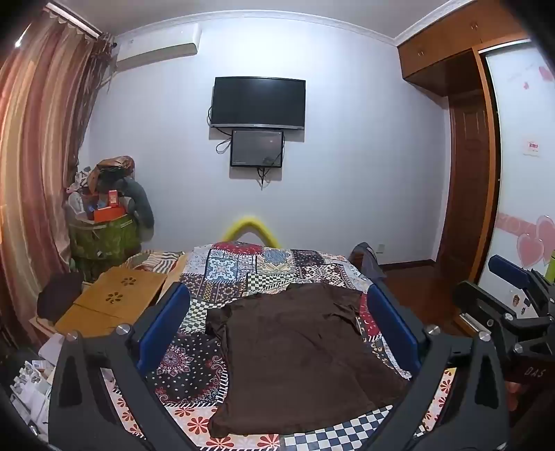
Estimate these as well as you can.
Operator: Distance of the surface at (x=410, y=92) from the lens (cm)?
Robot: ~158.3cm
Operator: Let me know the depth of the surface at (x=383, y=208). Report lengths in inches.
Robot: ~73.2in
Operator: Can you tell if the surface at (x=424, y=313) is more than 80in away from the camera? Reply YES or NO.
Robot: NO
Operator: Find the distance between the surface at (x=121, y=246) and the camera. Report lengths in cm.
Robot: ~129.0cm
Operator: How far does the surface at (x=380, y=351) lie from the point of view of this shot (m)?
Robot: ~0.418m
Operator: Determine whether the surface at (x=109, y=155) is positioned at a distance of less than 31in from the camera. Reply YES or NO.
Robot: NO
